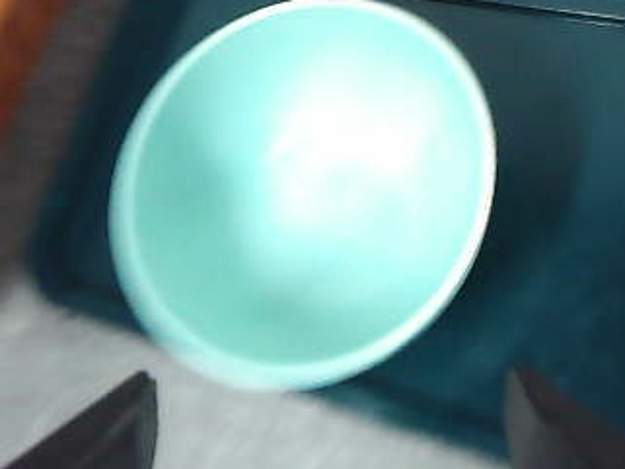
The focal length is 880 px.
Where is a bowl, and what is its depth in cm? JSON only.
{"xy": [300, 185], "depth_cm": 32.1}
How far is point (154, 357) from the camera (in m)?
0.328
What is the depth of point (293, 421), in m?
0.304
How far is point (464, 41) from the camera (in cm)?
32.2
